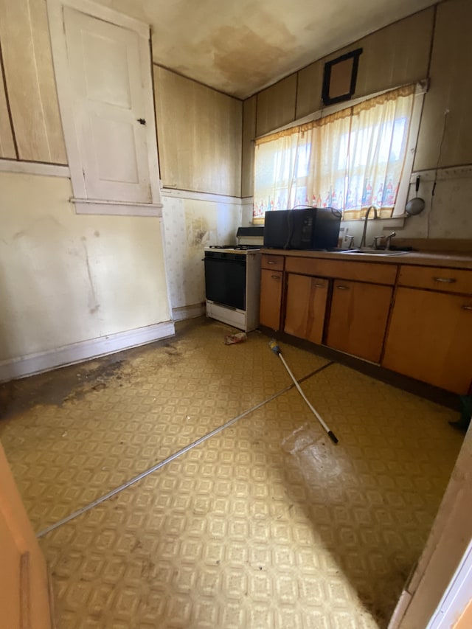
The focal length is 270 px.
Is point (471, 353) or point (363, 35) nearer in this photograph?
point (471, 353)

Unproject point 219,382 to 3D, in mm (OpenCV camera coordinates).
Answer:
(-112, 458, 1804)

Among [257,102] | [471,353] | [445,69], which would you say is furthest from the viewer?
[257,102]

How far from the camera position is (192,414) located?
4.88 ft

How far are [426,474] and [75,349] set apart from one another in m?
2.30

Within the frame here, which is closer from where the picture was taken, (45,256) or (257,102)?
(45,256)

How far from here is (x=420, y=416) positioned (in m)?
1.49

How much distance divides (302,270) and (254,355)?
788 millimetres

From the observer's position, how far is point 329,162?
7.96 feet

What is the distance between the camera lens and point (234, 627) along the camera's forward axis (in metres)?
0.69

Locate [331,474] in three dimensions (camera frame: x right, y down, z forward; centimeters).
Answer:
(40, 68, 113)

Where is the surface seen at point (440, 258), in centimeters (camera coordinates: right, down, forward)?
(110, -30, 144)

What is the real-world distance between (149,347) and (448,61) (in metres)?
3.01

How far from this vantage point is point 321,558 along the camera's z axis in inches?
33.1

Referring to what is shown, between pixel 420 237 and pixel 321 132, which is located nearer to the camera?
pixel 420 237

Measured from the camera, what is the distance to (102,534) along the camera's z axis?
91 cm

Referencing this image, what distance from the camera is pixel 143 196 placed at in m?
2.22

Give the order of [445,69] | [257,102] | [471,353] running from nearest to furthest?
[471,353], [445,69], [257,102]

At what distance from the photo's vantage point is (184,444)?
128 centimetres

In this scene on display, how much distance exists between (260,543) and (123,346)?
6.08ft

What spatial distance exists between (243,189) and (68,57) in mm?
1963

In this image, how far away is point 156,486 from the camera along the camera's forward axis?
107 centimetres

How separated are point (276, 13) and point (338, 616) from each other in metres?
3.14
